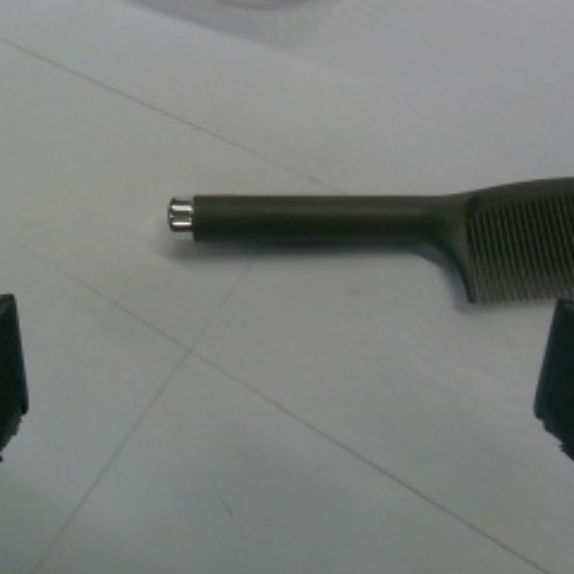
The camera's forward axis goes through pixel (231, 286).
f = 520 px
Q1. What would the coordinates of the handle be in the camera's reference frame (x right, y down, z forward), in m?
A1. 0.063, -0.025, 0.199

Q2. Using a camera-centered coordinate system with x right, y down, z forward, where is the dark plastic comb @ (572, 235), in m?
A2. 0.130, -0.019, 0.197

